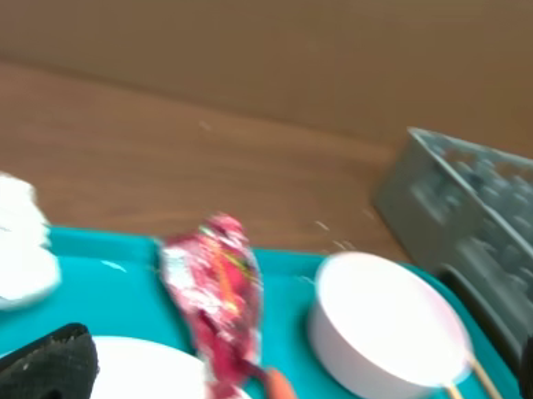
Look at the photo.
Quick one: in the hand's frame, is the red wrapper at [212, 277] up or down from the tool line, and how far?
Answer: 12.6 cm down.
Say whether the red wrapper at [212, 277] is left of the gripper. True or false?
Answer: True.
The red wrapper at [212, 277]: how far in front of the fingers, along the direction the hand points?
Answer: Approx. 19.0 cm.
